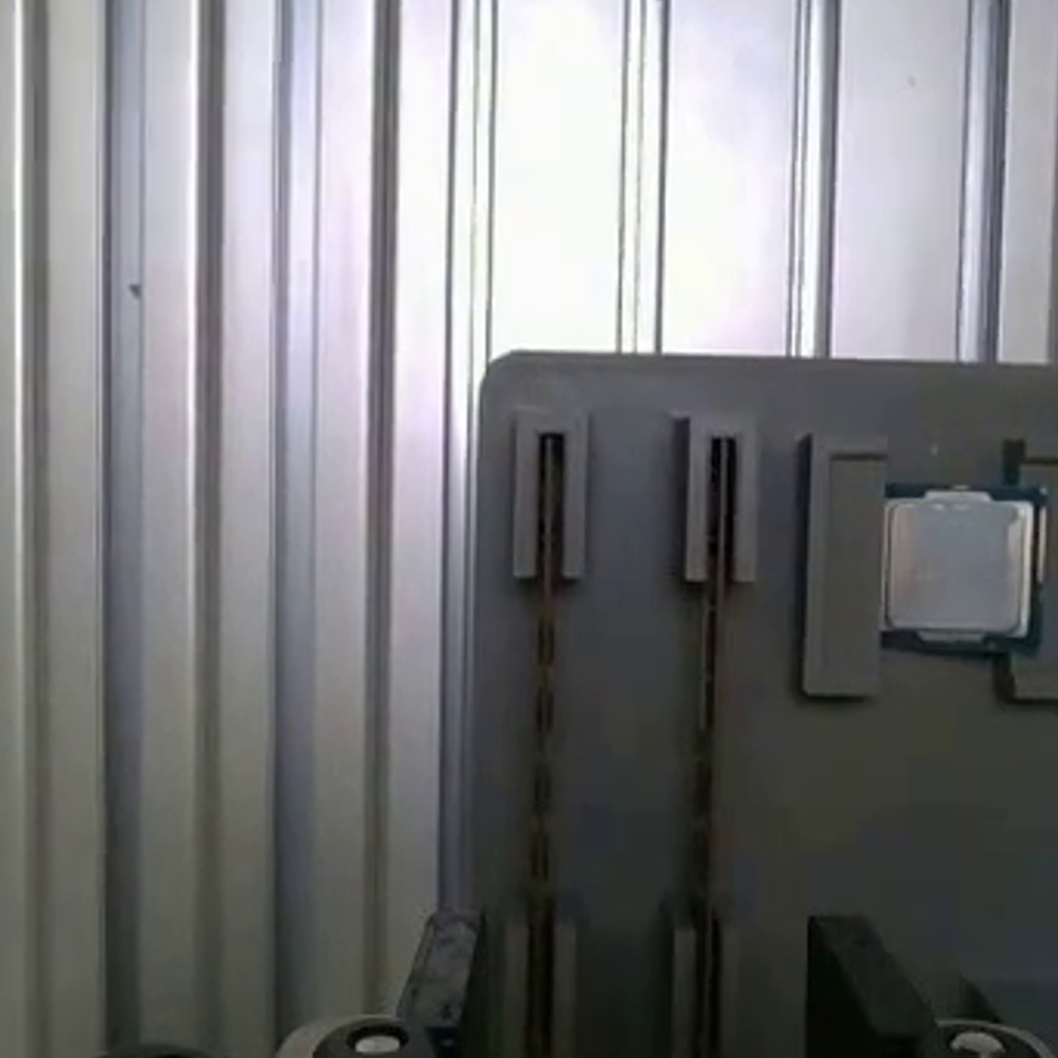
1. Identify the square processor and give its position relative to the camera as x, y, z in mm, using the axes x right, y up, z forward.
(88, 5, 268)
